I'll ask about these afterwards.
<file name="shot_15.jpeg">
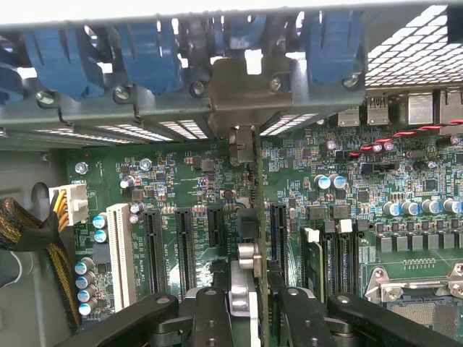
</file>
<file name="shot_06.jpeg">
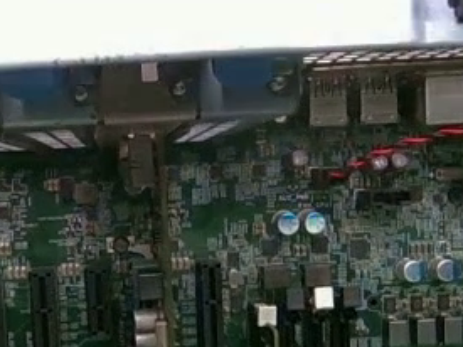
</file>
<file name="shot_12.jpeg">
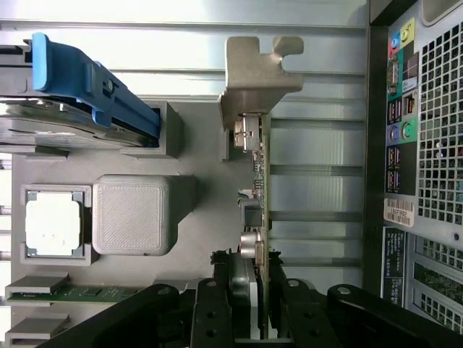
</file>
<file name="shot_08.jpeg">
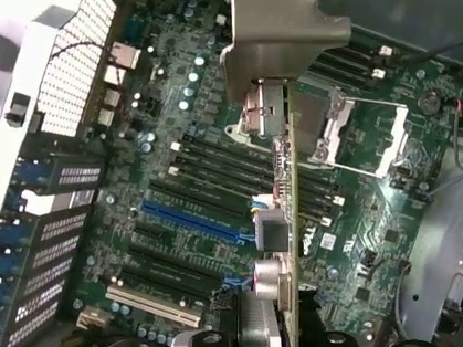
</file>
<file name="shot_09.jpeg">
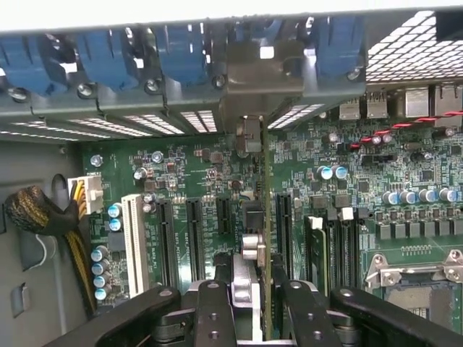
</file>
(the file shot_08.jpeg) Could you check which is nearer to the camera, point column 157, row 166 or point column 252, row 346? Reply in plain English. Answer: Point column 252, row 346 is the nearer one.
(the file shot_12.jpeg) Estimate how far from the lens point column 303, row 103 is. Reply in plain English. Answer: 241 mm.
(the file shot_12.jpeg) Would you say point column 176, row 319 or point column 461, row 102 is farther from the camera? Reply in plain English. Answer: Point column 461, row 102 lies farther out.
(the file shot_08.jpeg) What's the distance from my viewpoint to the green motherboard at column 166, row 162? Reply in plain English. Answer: The depth is 388 mm.
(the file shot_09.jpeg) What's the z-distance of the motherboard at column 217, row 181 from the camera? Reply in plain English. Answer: The camera is 195 mm from the motherboard at column 217, row 181.
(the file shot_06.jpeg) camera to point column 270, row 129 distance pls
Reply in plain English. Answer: That's 251 mm.
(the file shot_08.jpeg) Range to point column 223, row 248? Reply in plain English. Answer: Around 388 mm.
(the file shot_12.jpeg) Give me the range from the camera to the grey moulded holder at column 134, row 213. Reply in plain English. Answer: It's roughly 99 mm from the lens.
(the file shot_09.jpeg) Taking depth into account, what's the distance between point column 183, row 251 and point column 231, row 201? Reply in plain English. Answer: Approximately 48 mm.
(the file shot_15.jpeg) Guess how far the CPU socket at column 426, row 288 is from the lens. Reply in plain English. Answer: Close to 189 mm.
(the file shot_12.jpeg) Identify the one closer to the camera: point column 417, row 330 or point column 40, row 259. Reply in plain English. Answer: Point column 417, row 330 is closest.
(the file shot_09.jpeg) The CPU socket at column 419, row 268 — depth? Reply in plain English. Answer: That's 195 mm.
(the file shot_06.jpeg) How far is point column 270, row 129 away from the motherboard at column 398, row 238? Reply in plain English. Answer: I get 63 mm.
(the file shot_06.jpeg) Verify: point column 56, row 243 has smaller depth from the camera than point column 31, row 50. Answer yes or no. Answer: no
